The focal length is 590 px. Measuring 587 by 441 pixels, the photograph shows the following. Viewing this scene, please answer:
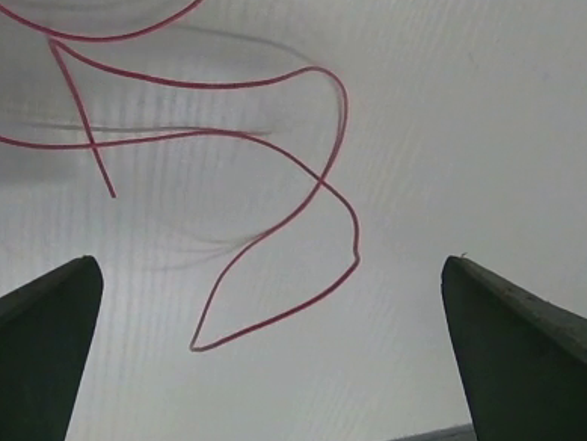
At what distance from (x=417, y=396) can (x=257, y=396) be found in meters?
0.098

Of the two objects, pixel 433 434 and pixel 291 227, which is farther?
pixel 433 434

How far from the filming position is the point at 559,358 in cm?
9.0

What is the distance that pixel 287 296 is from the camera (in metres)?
0.232

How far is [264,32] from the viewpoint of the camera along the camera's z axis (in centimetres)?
16.8

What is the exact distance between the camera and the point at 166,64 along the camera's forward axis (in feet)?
0.529

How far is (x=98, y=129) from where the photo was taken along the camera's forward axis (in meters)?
0.163

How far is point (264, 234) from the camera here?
0.689 feet

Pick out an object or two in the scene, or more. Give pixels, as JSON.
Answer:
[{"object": "thin red cable", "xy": [352, 239]}]

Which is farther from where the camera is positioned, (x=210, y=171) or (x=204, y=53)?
(x=210, y=171)

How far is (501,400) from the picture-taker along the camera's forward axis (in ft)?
0.372

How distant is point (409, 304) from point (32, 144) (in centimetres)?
17.4

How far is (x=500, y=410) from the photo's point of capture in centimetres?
11.3

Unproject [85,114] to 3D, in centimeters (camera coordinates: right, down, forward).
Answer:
(-5.7, -2.9, 16.0)

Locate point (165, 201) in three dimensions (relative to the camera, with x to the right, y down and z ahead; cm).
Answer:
(-4.1, -0.6, 18.6)

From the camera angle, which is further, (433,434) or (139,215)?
(433,434)

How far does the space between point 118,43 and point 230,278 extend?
95mm

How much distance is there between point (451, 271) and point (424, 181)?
0.086 m
